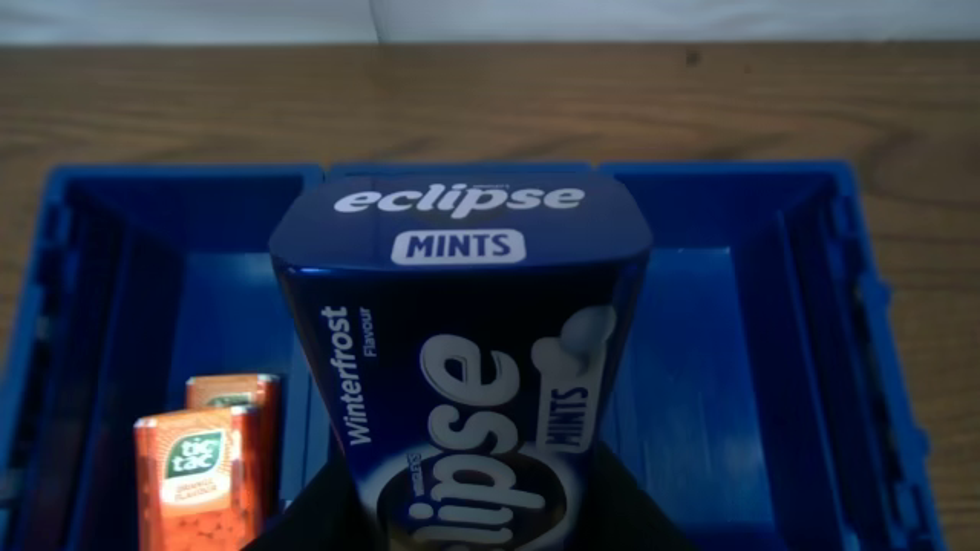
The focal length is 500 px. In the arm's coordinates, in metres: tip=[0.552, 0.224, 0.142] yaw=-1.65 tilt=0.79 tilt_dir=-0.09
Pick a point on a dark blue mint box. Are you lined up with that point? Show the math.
Dark blue mint box: pixel (458, 368)
Where the gripper would land if lowered vertically: (488, 434)
Error right in the picture ≈ -0.005 m
Error up in the picture ≈ 0.008 m
Picture right, in the arm's axes = (cos(yaw), sin(yaw)) = (cos(-1.65), sin(-1.65)) = (-0.079, -0.997)
Picture up, in the arm's axes = (-sin(yaw), cos(yaw)) = (0.997, -0.079)
Move = error right × picture right + error up × picture up = -0.005 × (-0.079, -0.997) + 0.008 × (0.997, -0.079) = (0.008, 0.004) m
New position = tip + move = (0.552, 0.224) + (0.008, 0.004) = (0.560, 0.228) m
Length of the move = √(0.008² + 0.004²) = 0.009 m
Lined up (within 0.02 m)? 0.009 < 0.02, so yes
